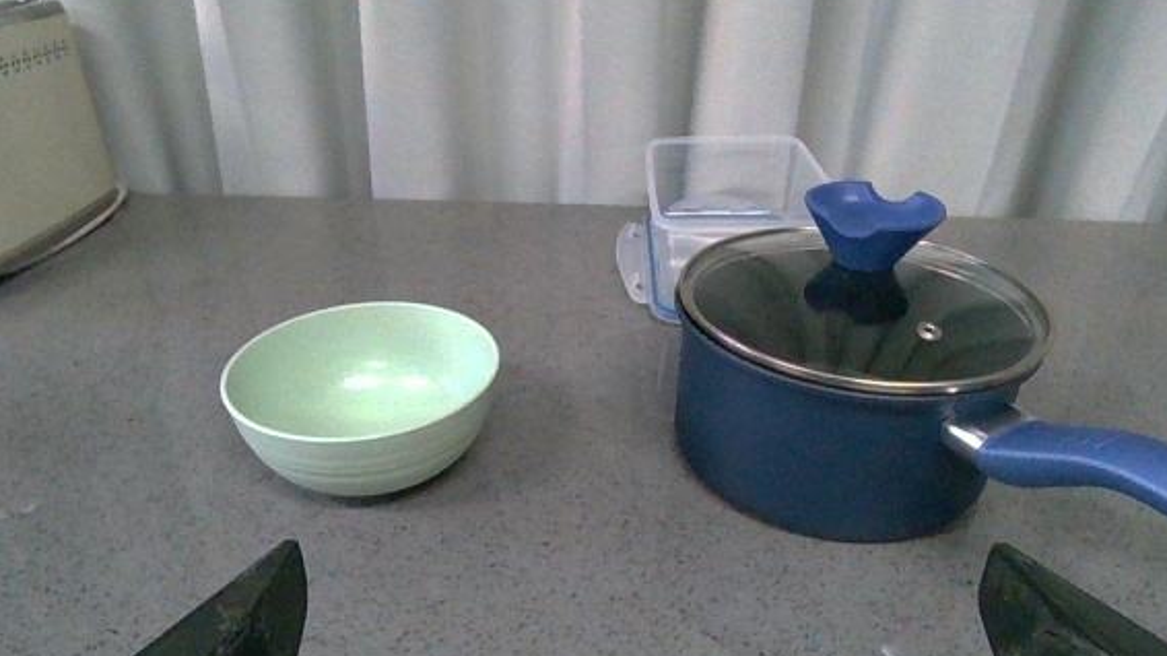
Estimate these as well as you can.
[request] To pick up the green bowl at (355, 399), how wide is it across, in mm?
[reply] The green bowl at (355, 399): about 123 mm.
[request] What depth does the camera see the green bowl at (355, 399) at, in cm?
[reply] The green bowl at (355, 399) sits about 45.9 cm away.
